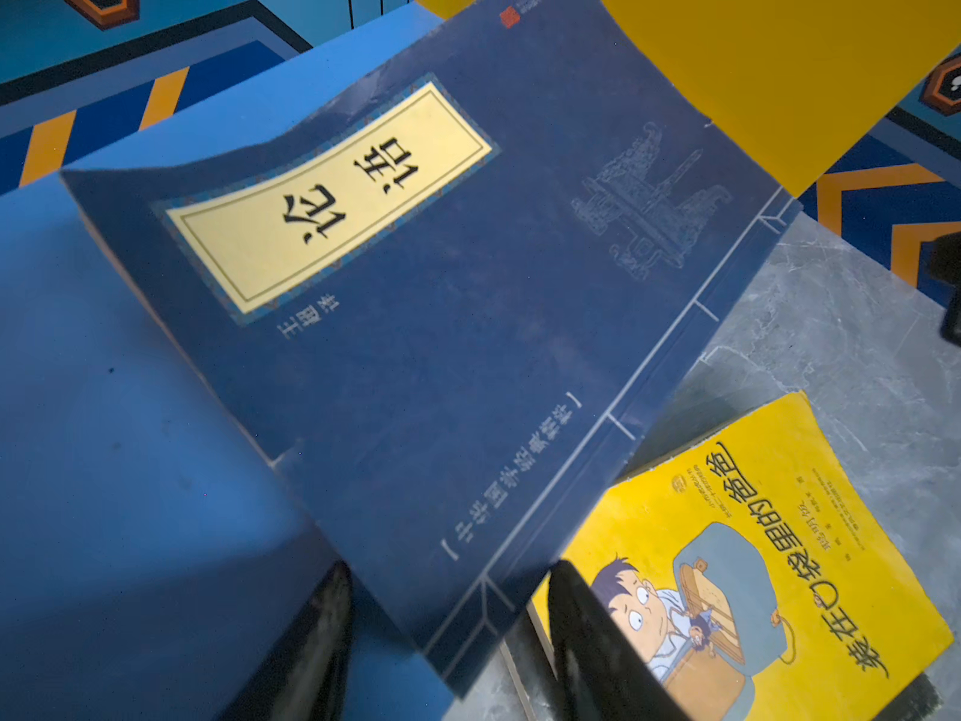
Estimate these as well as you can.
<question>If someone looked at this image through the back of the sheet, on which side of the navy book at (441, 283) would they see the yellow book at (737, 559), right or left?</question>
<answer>left</answer>
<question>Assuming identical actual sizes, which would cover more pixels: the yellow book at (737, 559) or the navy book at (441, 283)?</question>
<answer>the navy book</answer>
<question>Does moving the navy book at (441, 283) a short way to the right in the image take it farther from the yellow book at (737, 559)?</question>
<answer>no</answer>
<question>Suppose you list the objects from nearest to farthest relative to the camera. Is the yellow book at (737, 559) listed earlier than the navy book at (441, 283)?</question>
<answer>no</answer>
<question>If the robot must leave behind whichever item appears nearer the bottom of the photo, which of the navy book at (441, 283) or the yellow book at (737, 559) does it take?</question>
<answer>the navy book</answer>
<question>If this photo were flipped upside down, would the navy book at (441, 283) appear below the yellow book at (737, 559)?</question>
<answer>yes</answer>
